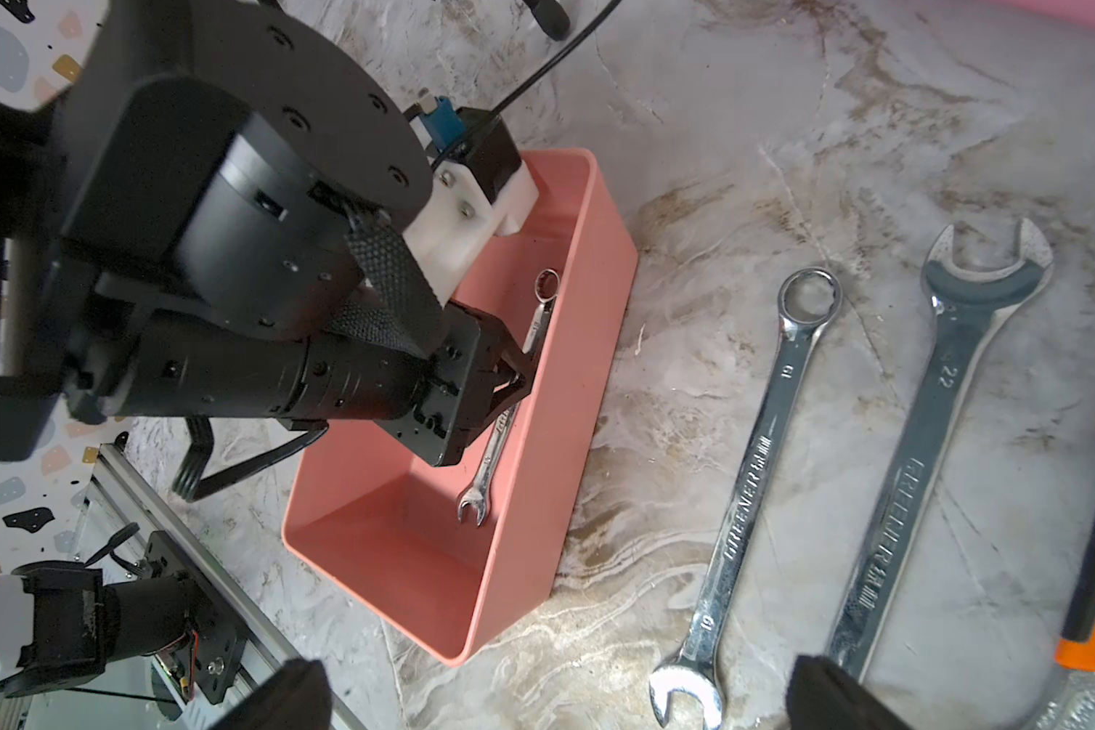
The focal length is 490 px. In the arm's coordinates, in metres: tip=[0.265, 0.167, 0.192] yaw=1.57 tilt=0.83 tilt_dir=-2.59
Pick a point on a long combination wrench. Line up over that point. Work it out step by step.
Long combination wrench: at (975, 301)
Where the gripper would land: (740, 582)
Error right in the image ≈ 0.106 m
Error up in the image ≈ 0.115 m
Image right, in the arm's axes = (cos(yaw), sin(yaw)) = (cos(1.57), sin(1.57)) = (0.001, 1.000)
Image up, in the arm's axes = (-sin(yaw), cos(yaw)) = (-1.000, 0.001)
Move = error right × image right + error up × image up = 0.106 × (0.001, 1.000) + 0.115 × (-1.000, 0.001) = (-0.115, 0.106) m
Target = tip + move = (0.265, 0.167) + (-0.115, 0.106) = (0.150, 0.273) m
Length of the move = √((-0.115)² + 0.106²) = 0.156 m
Lined up already (within 0.02 m)? 0.156 ≥ 0.02, so no
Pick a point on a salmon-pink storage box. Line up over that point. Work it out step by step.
Salmon-pink storage box: at (452, 580)
Where the gripper would land: (740, 582)
Error right in the image ≈ -0.171 m
Error up in the image ≈ -0.007 m
Image right, in the arm's axes = (cos(yaw), sin(yaw)) = (cos(1.57), sin(1.57)) = (0.001, 1.000)
Image up, in the arm's axes = (-sin(yaw), cos(yaw)) = (-1.000, 0.001)
Move = error right × image right + error up × image up = -0.171 × (0.001, 1.000) + (-0.007) × (-1.000, 0.001) = (0.007, -0.171) m
Target = tip + move = (0.265, 0.167) + (0.007, -0.171) = (0.272, -0.004) m
Length of the move = √(0.007² + (-0.171)²) = 0.171 m
Lined up already (within 0.02 m)? 0.171 ≥ 0.02, so no
